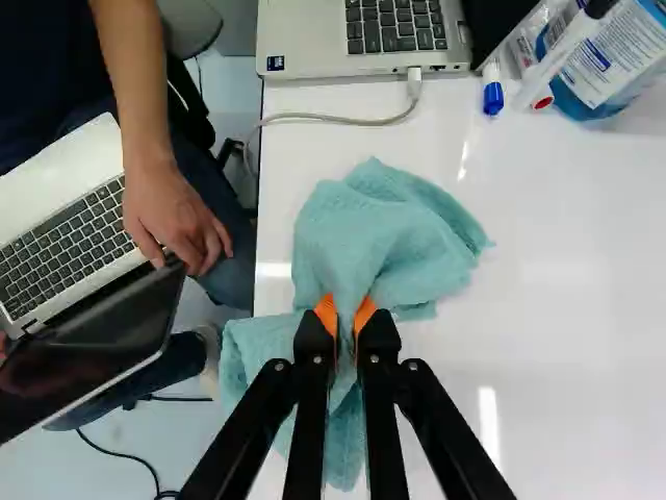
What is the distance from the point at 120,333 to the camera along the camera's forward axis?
0.272 meters

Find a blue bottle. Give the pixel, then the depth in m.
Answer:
[604, 57], 0.194 m

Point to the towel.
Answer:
(380, 234)

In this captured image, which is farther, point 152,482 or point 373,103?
point 152,482

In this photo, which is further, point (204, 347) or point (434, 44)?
point (204, 347)

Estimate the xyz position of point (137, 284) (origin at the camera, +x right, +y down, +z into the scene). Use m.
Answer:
(-0.288, 0.036, 0.347)

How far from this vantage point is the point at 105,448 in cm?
87.0

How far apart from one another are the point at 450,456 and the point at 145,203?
0.371m

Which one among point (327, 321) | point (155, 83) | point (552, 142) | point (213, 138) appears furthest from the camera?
point (213, 138)

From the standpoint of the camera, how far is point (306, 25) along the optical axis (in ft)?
0.845

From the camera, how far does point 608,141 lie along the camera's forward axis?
0.796 ft

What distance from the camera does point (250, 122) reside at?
1.091 metres

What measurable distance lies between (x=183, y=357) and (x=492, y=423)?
2.402 feet

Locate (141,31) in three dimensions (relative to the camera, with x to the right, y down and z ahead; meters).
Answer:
(-0.253, -0.285, 0.299)

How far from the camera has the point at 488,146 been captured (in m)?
0.243

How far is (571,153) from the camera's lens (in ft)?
0.789

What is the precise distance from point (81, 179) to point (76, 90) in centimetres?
12.7

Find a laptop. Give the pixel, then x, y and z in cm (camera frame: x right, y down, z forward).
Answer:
(364,36), at (2.3, -22.8, 25.3)

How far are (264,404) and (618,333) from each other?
291 millimetres

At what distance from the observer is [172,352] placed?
625 mm
